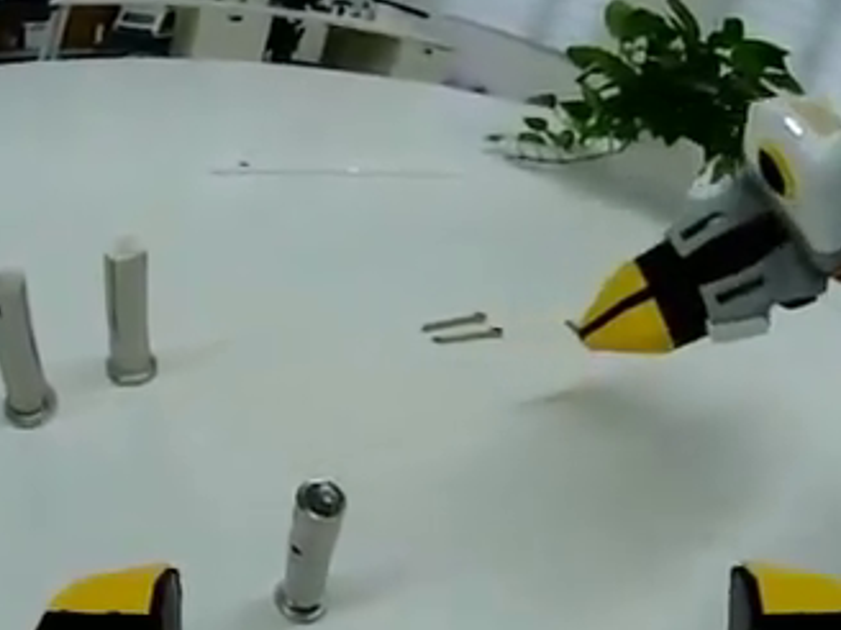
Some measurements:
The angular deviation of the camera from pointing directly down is 59 degrees.
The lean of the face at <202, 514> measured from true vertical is 90 degrees.
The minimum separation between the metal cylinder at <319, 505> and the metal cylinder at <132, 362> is 4.7 in.
